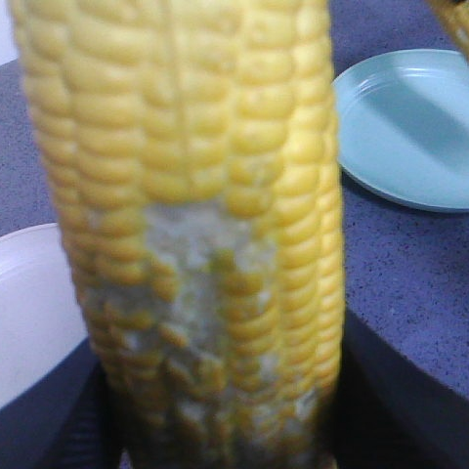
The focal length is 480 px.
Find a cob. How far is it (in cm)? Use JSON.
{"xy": [183, 114], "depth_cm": 6.5}
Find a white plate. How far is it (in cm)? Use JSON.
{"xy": [3, 319], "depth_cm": 35.7}
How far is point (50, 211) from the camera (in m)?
0.42
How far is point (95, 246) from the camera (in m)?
0.07
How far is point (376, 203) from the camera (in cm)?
39.0
